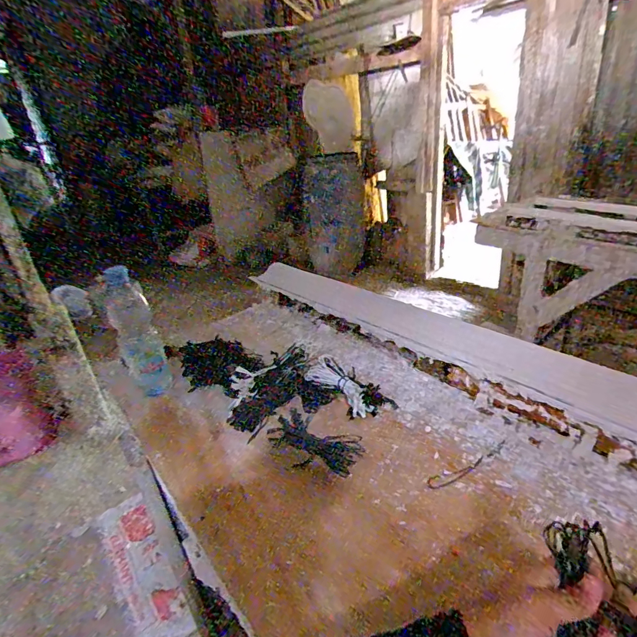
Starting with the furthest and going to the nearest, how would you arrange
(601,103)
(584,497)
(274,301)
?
(601,103) > (274,301) > (584,497)

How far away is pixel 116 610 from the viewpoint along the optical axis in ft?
3.615

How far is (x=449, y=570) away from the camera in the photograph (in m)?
0.412

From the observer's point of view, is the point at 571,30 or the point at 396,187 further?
the point at 396,187

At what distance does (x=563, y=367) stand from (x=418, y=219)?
2.221 metres

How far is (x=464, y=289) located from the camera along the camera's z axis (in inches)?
99.03

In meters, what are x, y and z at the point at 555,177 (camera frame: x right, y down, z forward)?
(1.099, -0.654, 1.831)

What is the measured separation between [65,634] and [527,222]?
183.2cm

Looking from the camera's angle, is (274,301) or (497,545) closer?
(497,545)

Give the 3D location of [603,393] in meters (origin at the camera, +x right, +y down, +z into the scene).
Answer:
(0.374, 0.098, 0.519)

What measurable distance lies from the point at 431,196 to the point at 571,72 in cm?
99.6

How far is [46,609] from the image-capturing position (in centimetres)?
105.6

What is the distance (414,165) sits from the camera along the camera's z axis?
247.9 centimetres

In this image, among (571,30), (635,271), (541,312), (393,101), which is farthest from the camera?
(393,101)

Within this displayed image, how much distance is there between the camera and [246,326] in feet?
3.078

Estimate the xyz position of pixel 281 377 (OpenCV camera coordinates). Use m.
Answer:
(-0.061, 0.097, 0.656)

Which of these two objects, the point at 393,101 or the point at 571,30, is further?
the point at 393,101

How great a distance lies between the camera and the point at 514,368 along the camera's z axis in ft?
1.908

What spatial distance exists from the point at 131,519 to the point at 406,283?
6.840ft

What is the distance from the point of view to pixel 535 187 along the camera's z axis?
1.925 meters

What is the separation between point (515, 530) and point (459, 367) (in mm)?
253

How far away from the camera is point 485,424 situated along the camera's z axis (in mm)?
581

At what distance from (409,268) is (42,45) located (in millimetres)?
2667
